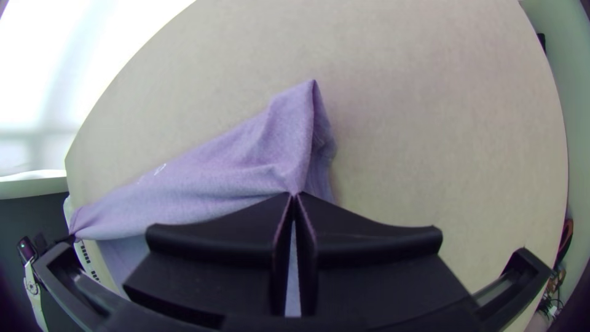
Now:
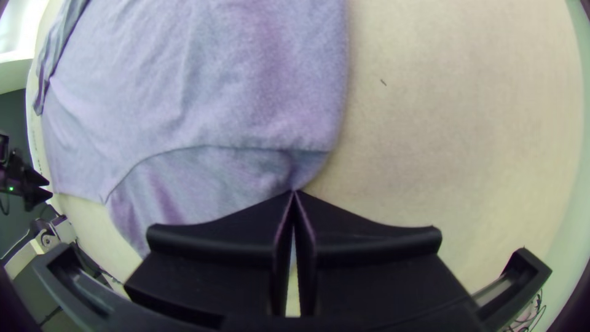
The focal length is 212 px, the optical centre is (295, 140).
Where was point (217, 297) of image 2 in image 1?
on the gripper
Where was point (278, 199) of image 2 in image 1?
on the gripper
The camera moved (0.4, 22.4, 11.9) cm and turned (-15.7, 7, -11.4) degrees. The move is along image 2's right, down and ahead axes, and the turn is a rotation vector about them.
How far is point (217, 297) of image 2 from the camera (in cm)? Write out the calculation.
Same point in image 1: it moves with the camera, so can't triangulate
Depth ≈ 2.8 cm
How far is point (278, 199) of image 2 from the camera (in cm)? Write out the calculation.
Same point in image 1: it moves with the camera, so can't triangulate
Depth ≈ 8.7 cm
